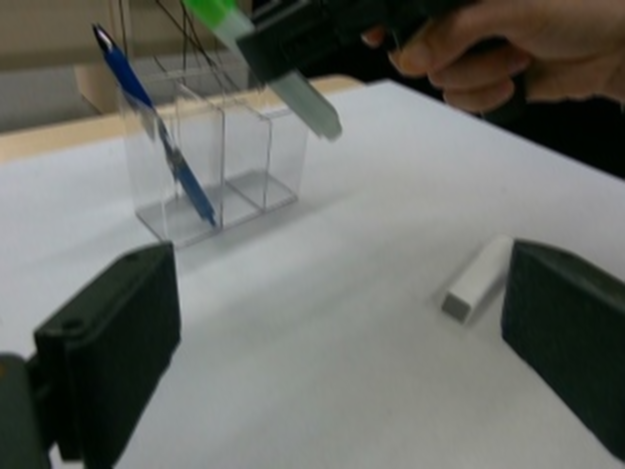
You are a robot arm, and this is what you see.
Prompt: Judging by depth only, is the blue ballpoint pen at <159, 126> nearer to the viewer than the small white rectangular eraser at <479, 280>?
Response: Yes.

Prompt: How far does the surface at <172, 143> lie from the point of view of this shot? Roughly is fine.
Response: 253 mm.

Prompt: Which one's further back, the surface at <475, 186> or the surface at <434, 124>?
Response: The surface at <434, 124>.

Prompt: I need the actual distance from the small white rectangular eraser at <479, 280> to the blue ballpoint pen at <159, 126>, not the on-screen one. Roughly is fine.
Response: 228 mm.

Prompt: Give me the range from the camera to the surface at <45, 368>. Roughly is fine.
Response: 61 mm.

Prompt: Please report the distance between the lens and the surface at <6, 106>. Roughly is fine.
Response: 1858 mm.

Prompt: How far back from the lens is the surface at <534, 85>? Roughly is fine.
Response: 223 mm.

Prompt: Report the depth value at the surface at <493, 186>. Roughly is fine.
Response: 444 mm.

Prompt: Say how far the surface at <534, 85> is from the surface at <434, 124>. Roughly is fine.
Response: 346 mm.

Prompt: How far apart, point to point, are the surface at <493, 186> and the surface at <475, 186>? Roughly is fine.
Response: 21 mm.

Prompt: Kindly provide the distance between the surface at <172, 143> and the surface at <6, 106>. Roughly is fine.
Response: 2114 mm.

